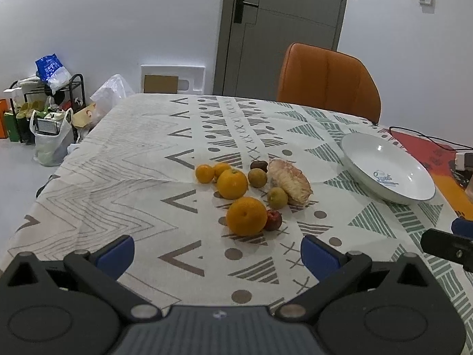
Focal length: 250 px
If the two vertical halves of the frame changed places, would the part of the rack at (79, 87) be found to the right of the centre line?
yes
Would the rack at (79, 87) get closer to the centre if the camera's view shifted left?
yes
